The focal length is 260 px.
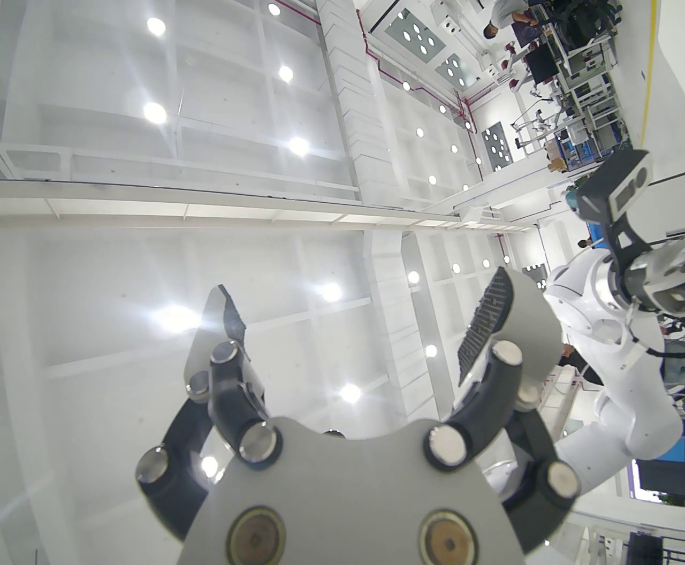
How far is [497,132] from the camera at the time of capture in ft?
20.939

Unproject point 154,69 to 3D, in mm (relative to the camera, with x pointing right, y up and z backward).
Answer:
(-2351, 2432, -2889)

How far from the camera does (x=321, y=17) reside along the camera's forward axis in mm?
4491

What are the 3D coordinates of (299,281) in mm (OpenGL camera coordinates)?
(-631, -169, -3552)

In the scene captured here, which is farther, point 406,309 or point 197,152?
point 406,309

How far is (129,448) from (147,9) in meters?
5.149

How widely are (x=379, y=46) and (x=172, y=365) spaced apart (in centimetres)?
692.5

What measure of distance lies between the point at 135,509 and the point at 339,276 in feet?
11.220

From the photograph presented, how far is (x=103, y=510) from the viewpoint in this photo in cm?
199.6

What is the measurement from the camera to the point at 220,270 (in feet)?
9.888

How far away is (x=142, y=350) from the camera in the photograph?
2.465 meters

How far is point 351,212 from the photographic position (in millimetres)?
3595

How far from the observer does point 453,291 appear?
523.5cm

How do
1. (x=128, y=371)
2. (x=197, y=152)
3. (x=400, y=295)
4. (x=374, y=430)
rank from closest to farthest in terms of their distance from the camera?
(x=128, y=371), (x=197, y=152), (x=374, y=430), (x=400, y=295)

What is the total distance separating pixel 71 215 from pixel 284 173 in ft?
7.902

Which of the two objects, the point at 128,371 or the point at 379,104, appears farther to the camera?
the point at 379,104

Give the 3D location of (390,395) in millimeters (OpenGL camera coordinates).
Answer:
(713, -2008, -4012)

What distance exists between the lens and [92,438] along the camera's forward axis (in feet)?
6.872

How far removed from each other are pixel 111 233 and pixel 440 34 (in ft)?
23.857

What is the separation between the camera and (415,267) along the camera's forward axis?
4849mm

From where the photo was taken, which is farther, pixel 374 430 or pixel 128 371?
pixel 374 430

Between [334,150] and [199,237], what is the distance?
2604mm

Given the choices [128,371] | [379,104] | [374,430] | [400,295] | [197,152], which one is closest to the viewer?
[128,371]
